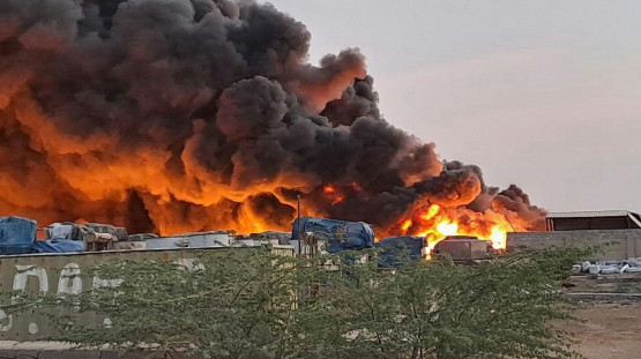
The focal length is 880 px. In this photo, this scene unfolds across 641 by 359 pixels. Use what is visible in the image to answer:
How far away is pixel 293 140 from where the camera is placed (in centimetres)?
3524

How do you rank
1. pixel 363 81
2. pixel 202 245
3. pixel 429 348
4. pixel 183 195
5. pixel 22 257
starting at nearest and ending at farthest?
pixel 429 348 < pixel 22 257 < pixel 202 245 < pixel 183 195 < pixel 363 81

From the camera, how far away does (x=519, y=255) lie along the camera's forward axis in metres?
10.1

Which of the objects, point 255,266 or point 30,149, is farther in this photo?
point 30,149

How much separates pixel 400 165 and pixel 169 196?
9912 millimetres

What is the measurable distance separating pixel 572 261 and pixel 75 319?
6.67m

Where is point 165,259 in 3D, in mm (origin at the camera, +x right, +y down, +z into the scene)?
(-2196, 1131, 12522)

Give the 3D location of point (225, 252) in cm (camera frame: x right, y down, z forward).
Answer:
(-122, 93, 1133)

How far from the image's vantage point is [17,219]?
70.9ft

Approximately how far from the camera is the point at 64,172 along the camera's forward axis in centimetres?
3713

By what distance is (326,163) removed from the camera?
35.4 m

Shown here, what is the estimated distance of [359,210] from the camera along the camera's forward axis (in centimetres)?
3405

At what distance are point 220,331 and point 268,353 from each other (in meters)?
0.70

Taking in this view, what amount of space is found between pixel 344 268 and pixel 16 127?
31260 mm

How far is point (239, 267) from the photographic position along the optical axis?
35.5 feet

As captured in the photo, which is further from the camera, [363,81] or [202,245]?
[363,81]

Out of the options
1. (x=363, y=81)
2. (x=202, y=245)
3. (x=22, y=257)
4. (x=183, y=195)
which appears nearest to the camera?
(x=22, y=257)

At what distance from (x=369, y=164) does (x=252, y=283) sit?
25157 millimetres

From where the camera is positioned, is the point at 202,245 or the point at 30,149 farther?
the point at 30,149

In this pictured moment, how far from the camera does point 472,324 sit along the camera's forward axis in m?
9.84

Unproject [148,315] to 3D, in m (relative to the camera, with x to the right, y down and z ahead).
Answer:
(-2.03, 1.61, 10.41)

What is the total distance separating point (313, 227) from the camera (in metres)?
25.0

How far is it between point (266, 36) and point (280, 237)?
1673 centimetres
